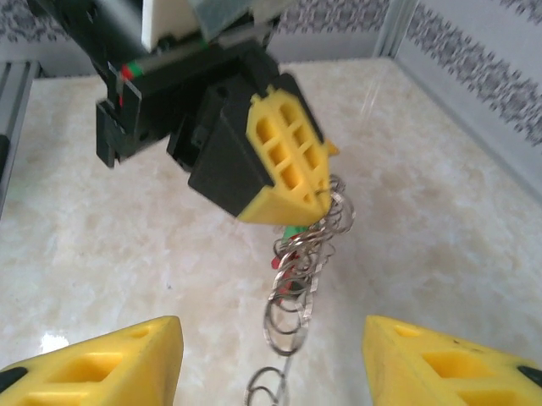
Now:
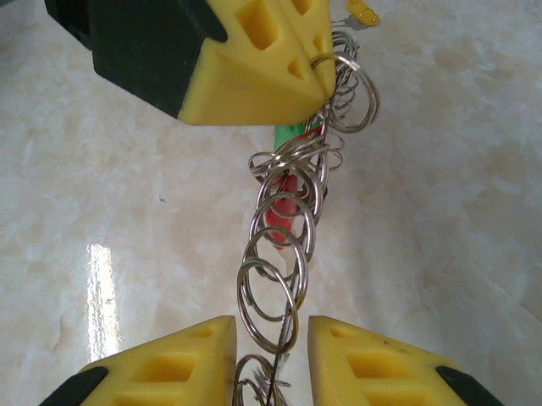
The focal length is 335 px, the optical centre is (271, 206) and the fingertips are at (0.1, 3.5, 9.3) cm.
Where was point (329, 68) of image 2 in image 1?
[326, 197]
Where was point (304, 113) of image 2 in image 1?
[310, 220]
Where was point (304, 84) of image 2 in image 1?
[312, 206]
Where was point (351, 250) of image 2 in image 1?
[328, 330]
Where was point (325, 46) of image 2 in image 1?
[325, 185]
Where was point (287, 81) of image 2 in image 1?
[303, 205]
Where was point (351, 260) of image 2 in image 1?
[328, 338]
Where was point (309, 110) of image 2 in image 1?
[313, 219]
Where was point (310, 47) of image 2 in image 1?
[316, 186]
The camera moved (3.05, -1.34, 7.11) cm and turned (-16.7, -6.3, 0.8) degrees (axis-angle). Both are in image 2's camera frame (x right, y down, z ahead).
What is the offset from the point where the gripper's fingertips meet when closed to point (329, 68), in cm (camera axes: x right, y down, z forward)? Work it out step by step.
In image 1: (326, 197)
Lens distortion: small
Without the rotation = (326, 197) rotated by (16.7, 6.3, -0.8) degrees = (368, 93)
Disparity in x = 368 - 329 = 39 px
Pixels from centre = 368 - 271 = 97 px
Depth = (focal length * move right - pixels from centre * move ahead) / disparity = (335 * 3.05 - 97 * 7.11) / 39 = (1021.75 - 689.67) / 39 = 332.08 / 39 = 8.5 cm
Right of the camera = (x - centre x) * depth / focal length = (329 - 271) * 8.5 / 335 = 1.5 cm
Down from the camera = (y - centre y) * depth / focal length = (68 - 206) * 8.5 / 335 = -3.5 cm
From the fingertips = (right, down, depth) - fingertips = (1.5, -3.5, 8.5) - (0.1, 3.5, 9.3) = (1.4, -7.0, -0.8) cm
Between the fingers? no
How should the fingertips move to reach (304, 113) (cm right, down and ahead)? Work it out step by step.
In image 1: (310, 220)
Lens distortion: small
Without the rotation = (310, 220) rotated by (16.7, 6.3, -0.8) degrees = (350, 119)
Disparity in x = 350 - 304 = 46 px
Pixels from centre = 350 - 271 = 79 px
Depth = (focal length * move right - pixels from centre * move ahead) / disparity = (335 * 3.05 - 79 * 7.11) / 46 = (1021.75 - 561.69) / 46 = 460.06 / 46 = 10.0 cm
Right of the camera = (x - centre x) * depth / focal length = (304 - 271) * 10.0 / 335 = 1.0 cm
Down from the camera = (y - centre y) * depth / focal length = (113 - 206) * 10.0 / 335 = -2.8 cm
From the fingertips = (right, down, depth) - fingertips = (1.0, -2.8, 10.0) - (0.1, 3.5, 9.3) = (0.9, -6.3, 0.7) cm
Between the fingers? no
